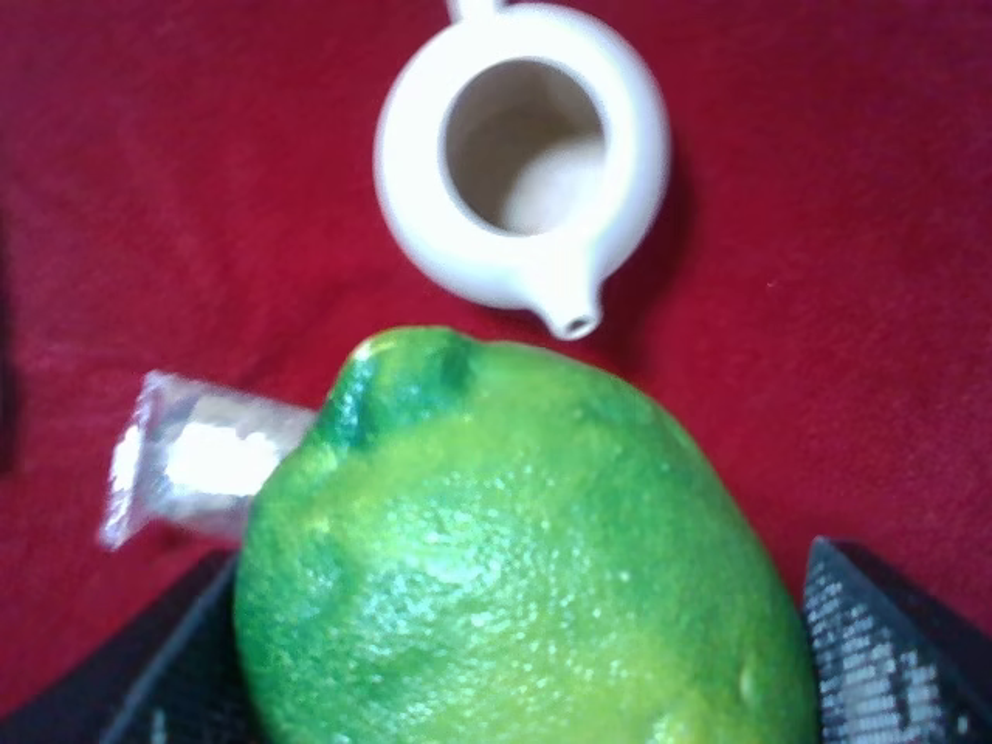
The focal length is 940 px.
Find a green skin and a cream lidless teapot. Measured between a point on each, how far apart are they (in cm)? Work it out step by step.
Green skin: pixel (493, 554), depth ≈ 8.9 cm
Cream lidless teapot: pixel (521, 138), depth ≈ 32.1 cm
Difference in the image plane ≈ 9.7 cm
Depth difference = 32.1 − 8.9 = 23.2 cm
Distance = √(difference in the image plane² + depth difference²) = √(9.7² + 23.2²) = 25.1 cm
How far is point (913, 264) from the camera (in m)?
0.328
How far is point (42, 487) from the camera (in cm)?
33.0
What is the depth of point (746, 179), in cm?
32.5
